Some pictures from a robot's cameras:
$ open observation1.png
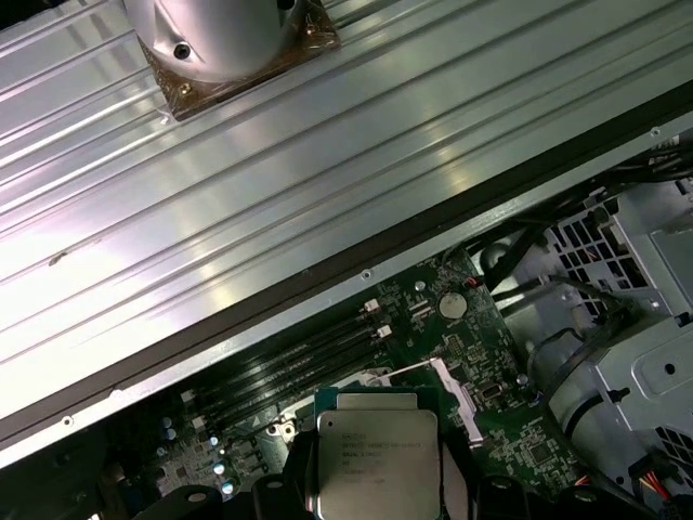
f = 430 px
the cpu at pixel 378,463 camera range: 0.148 m
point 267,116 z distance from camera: 0.372 m
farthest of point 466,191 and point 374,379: point 374,379
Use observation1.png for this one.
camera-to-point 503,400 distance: 0.309 m
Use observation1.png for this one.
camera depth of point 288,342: 0.323 m
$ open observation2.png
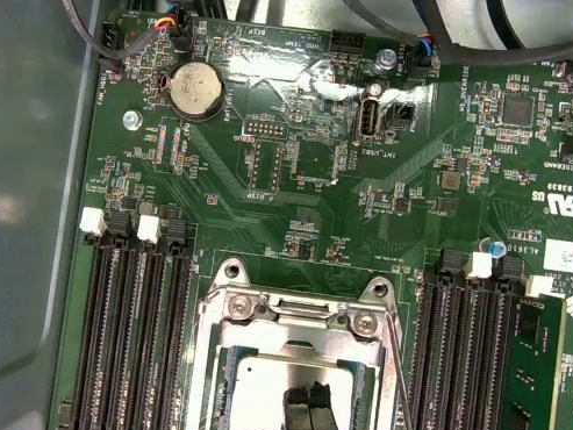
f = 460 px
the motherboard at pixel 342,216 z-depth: 0.175 m
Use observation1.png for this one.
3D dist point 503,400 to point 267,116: 0.298 m
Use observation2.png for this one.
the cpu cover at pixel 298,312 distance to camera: 0.168 m
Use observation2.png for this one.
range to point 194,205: 0.175 m
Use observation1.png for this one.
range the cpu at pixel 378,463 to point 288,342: 0.184 m
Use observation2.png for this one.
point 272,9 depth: 0.193 m
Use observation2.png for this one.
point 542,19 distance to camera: 0.191 m
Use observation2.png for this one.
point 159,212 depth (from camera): 0.174 m
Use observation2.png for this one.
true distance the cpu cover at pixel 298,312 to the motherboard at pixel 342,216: 0.039 m
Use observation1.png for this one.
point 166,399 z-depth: 0.323 m
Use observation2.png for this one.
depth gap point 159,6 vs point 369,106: 0.029 m
